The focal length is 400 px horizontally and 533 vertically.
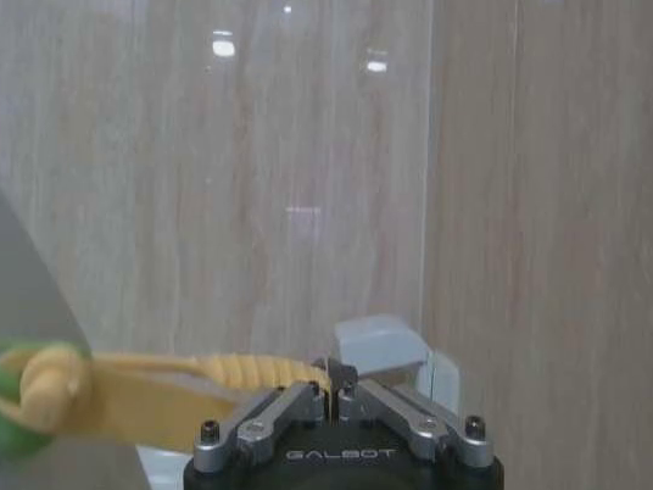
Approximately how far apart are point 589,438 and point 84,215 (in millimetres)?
646

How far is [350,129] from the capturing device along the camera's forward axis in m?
0.645

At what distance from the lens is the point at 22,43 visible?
58.3 cm

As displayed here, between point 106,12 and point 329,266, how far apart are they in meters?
0.455

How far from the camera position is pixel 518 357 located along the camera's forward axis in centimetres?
38.9

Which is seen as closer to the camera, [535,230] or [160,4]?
[535,230]

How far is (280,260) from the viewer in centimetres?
62.1

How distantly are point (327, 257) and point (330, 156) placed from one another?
0.122m

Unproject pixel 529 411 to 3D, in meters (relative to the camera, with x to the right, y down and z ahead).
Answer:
(0.187, 0.116, 0.367)

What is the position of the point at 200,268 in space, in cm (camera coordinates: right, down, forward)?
(-19.6, 2.8, 60.4)

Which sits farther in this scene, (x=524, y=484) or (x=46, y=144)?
(x=46, y=144)

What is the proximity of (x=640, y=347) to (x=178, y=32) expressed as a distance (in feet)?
2.110

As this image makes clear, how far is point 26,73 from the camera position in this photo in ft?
1.905

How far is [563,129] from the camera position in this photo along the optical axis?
34.6cm

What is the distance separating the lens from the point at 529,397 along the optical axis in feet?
1.208

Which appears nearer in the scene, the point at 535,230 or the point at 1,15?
the point at 535,230

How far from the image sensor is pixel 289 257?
0.622 metres

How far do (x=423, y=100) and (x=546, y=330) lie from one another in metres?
0.389

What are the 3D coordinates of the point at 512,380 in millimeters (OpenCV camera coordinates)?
(184, 102, 395)

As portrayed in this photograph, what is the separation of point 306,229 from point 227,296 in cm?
14.6

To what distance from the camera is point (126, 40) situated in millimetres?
608
